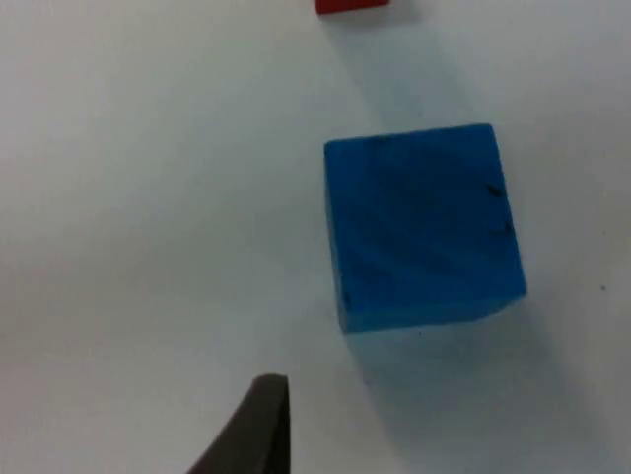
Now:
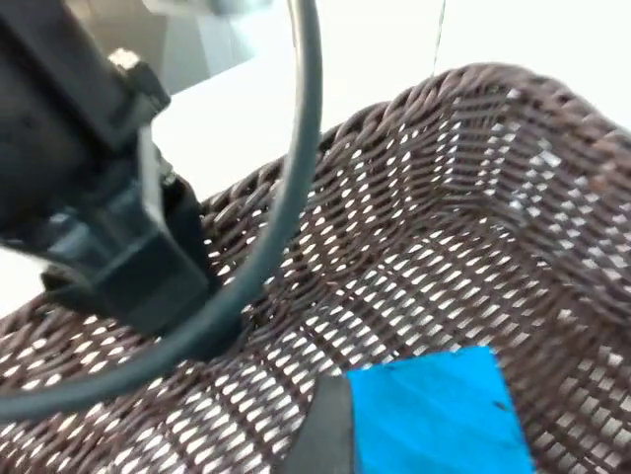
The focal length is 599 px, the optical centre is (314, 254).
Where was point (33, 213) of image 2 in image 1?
out of view
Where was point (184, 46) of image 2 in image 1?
out of view
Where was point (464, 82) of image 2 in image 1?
out of view
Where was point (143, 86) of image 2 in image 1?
out of view
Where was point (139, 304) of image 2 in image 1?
out of view
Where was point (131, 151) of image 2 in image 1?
out of view
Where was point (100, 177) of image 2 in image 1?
out of view
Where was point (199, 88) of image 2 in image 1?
out of view
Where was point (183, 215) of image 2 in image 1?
out of view
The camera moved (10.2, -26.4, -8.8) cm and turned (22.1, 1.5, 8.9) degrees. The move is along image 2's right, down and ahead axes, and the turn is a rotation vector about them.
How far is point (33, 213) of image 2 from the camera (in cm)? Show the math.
Same point in image 1: out of view, so can't triangulate
Depth by eye ≈ 16.3 cm
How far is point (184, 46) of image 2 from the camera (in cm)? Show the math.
Same point in image 1: out of view, so can't triangulate
Depth by eye ≈ 117.2 cm
